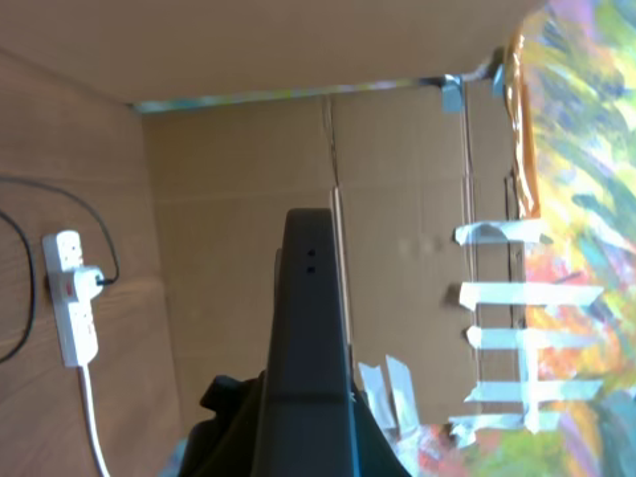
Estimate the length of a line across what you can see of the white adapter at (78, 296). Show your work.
True span ≈ 21.0 cm
Edge pixels: (67, 230), (90, 361)
Apparent span = √((90 − 67)² + (361 − 230)²) = 133 px
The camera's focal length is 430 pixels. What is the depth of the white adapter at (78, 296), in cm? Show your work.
Distance = focal length × true span ÷ apparent span = 430 × 21.0 ÷ 133 = 67.9 cm
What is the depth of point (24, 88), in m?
0.62
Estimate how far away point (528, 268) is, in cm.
99.6
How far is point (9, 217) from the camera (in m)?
0.57
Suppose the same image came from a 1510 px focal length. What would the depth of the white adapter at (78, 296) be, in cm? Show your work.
Distance = focal length × true span ÷ apparent span = 1510 × 21.0 ÷ 133 = 238.4 cm
